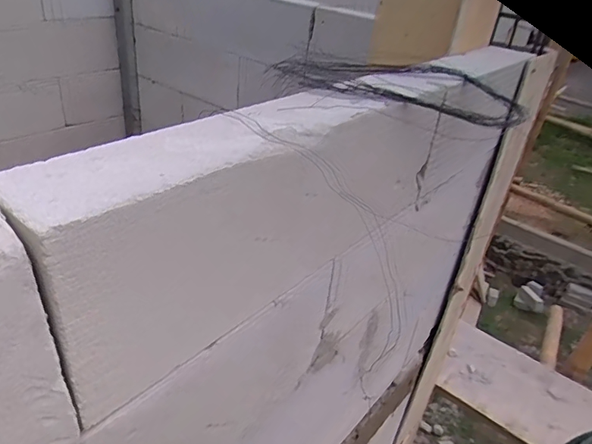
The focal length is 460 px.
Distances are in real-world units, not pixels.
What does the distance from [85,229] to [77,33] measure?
1.519 metres

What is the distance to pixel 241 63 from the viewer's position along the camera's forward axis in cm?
138.1

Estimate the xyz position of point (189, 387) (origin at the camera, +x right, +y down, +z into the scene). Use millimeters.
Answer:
(-110, 170, 475)

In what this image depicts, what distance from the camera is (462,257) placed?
1.235 meters

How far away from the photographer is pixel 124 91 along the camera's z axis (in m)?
1.739

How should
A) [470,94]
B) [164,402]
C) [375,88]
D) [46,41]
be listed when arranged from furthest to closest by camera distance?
[46,41], [470,94], [375,88], [164,402]

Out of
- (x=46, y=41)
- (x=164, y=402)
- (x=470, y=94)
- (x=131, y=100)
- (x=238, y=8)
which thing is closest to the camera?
(x=164, y=402)

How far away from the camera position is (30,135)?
160.6 centimetres

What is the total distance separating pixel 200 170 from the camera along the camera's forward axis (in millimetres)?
372

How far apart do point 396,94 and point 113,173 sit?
356 mm

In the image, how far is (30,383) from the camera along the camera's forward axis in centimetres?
31.9

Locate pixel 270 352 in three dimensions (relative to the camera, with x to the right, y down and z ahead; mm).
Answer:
(-32, 161, 569)

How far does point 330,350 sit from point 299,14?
0.856 metres

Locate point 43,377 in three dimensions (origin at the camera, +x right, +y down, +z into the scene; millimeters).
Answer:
(-178, 110, 325)

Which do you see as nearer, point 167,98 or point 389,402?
point 389,402

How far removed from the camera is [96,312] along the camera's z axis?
1.108 ft

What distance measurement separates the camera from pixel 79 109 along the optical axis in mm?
1679

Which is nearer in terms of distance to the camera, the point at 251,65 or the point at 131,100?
the point at 251,65

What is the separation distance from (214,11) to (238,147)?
3.804ft

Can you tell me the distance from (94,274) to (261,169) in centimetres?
16.9

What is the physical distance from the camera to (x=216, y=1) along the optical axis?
1380 millimetres

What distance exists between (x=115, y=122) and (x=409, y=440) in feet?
5.333

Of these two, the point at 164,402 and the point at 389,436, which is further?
the point at 389,436
